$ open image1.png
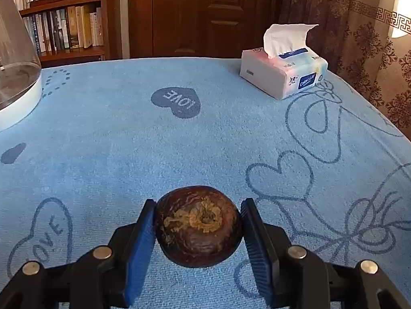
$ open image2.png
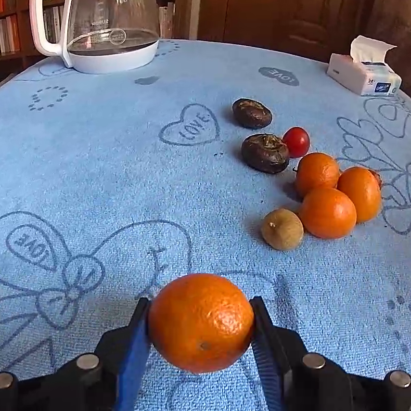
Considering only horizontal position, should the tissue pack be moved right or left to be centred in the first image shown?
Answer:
Left
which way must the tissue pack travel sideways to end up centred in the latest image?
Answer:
Left
